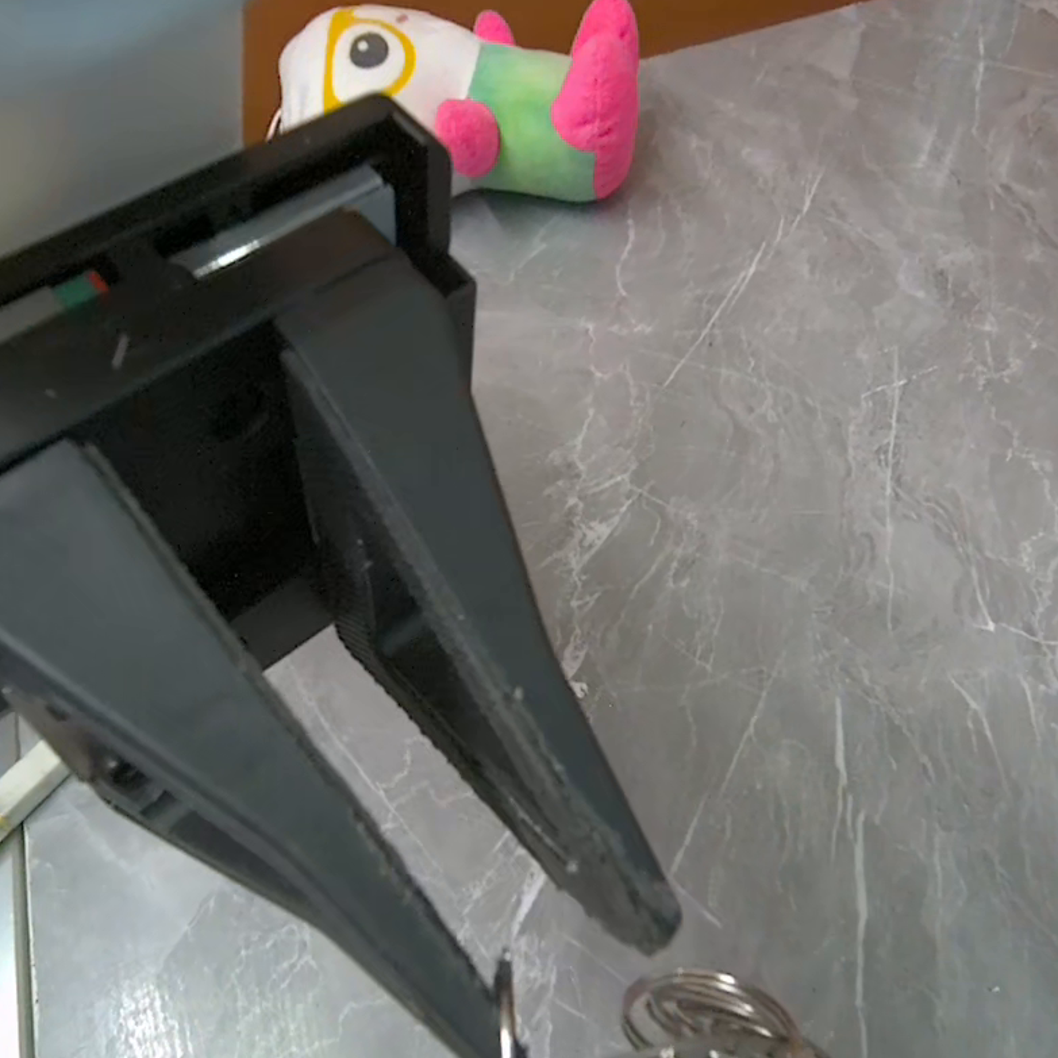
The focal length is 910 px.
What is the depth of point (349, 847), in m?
0.093
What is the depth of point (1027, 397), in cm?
39.7
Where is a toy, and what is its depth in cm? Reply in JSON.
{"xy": [530, 115], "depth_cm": 45.0}
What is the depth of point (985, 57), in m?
0.567
